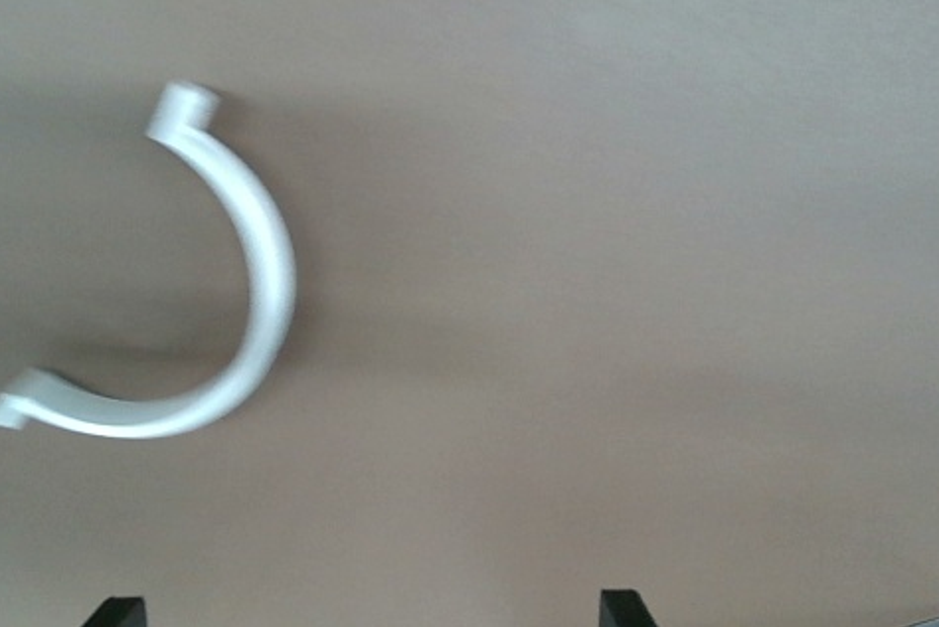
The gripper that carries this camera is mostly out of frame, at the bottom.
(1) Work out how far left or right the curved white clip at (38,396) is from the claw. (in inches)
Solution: Left: 7.1 inches
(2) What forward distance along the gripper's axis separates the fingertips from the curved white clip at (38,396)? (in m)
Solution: About 0.210 meters
